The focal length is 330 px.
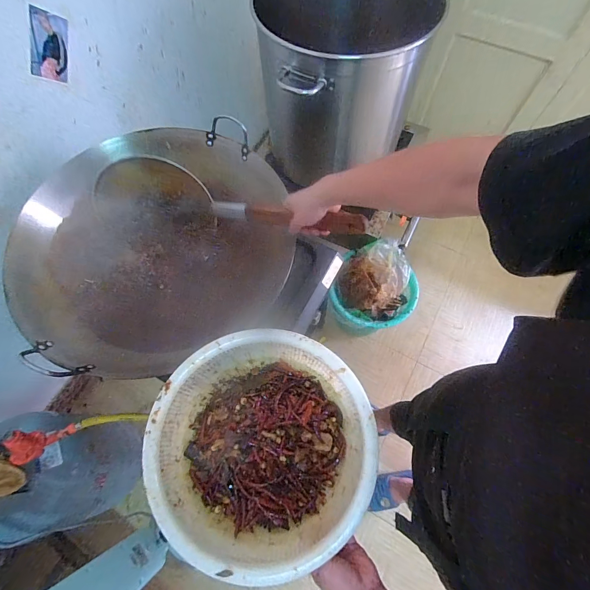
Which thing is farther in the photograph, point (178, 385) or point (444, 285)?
point (444, 285)

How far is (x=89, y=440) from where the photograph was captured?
30.67 inches

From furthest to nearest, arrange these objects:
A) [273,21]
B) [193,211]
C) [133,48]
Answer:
[273,21], [133,48], [193,211]

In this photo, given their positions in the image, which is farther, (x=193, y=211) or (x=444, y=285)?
(x=444, y=285)

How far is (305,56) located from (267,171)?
0.865 ft

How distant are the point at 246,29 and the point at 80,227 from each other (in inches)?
37.61

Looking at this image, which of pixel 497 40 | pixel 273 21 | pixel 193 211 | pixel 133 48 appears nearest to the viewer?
pixel 193 211

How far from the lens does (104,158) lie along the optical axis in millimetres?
688

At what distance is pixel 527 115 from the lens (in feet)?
3.987

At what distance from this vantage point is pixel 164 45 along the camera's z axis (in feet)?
3.009

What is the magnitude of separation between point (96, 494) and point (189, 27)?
128.0 cm

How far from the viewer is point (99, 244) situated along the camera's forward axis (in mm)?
678

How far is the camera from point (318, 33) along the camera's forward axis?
1006 mm

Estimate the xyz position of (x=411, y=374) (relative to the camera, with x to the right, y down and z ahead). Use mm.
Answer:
(449, 306, 1266)

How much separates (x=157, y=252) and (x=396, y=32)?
95.6 centimetres

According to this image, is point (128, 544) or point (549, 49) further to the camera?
point (549, 49)

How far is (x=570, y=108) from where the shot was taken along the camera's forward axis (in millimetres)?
1096

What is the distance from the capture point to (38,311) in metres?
0.581

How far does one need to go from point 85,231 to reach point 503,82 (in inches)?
60.37

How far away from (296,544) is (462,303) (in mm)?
1156

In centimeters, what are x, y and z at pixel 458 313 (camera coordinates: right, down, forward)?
(66.6, 7.6, 133.8)

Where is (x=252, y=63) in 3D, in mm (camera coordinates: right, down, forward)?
(-153, -832, 1179)

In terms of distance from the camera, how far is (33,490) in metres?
0.671
